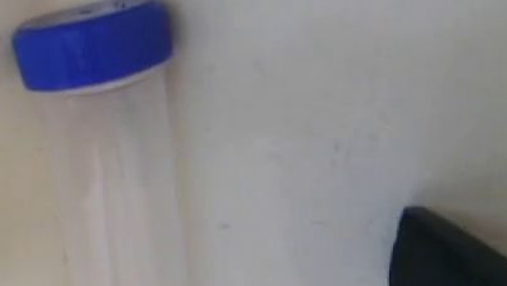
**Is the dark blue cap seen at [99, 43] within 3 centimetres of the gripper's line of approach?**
no

